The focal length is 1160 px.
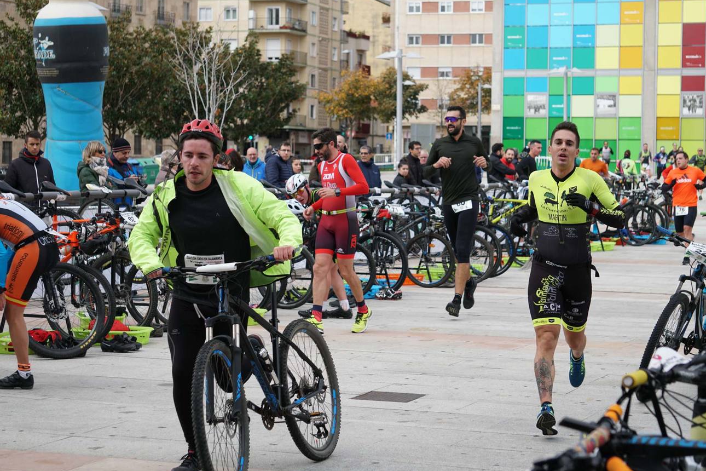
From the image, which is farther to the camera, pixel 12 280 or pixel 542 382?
pixel 12 280

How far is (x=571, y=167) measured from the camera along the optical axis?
7.46m

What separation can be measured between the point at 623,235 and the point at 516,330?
12.6 metres

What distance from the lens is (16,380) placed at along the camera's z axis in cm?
841

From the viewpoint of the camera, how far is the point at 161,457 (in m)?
6.42

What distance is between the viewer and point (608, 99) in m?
66.2

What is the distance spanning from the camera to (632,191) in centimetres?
2439

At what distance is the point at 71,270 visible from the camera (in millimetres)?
9467

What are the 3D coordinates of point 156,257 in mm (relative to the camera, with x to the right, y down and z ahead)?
(-968, 107, 5746)

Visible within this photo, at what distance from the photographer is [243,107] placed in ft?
228

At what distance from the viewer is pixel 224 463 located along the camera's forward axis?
5.42 meters

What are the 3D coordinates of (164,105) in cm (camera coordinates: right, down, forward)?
(-959, -661, 5919)

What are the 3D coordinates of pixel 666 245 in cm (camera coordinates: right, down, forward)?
(647, 21, 2402)

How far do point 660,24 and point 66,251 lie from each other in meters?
59.8

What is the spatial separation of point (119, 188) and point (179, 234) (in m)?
9.03

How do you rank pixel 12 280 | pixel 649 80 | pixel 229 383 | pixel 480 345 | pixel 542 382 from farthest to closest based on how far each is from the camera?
pixel 649 80 → pixel 480 345 → pixel 12 280 → pixel 542 382 → pixel 229 383

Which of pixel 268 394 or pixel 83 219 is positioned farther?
pixel 83 219

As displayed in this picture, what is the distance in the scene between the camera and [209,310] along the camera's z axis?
582 centimetres

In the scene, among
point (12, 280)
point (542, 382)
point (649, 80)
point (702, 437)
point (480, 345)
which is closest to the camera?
point (702, 437)

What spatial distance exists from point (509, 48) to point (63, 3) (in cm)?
4582

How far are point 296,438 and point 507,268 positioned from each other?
35.2 ft

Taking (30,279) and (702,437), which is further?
(30,279)

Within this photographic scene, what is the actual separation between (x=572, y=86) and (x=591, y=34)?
311cm
